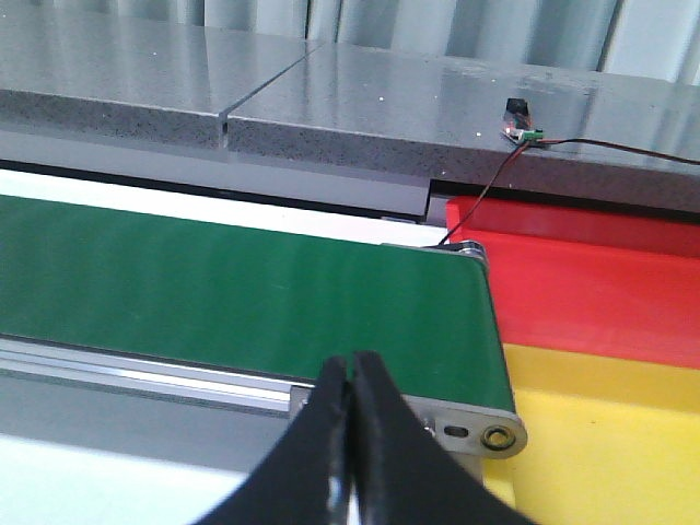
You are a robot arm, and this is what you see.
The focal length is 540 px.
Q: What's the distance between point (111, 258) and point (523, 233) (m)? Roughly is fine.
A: approx. 0.41 m
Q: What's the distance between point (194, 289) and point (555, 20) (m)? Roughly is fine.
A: approx. 1.04 m
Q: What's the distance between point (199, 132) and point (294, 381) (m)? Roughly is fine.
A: approx. 0.38 m
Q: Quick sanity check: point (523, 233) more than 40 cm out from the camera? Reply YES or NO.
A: YES
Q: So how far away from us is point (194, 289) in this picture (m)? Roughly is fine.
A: approx. 0.32 m
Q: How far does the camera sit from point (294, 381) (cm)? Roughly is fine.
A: approx. 26 cm
